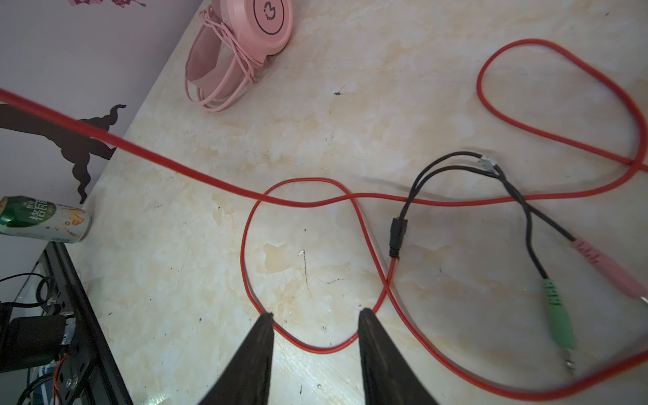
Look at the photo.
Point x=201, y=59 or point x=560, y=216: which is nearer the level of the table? point x=560, y=216
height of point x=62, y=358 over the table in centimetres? 1.8
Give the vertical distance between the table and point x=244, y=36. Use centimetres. 5.8
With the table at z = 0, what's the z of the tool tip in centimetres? 10.8
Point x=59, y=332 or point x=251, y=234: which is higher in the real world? point x=59, y=332
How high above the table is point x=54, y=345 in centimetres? 2.7
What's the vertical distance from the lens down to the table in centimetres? 20.2
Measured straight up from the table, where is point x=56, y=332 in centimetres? 2.9
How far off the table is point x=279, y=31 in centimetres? 2.5
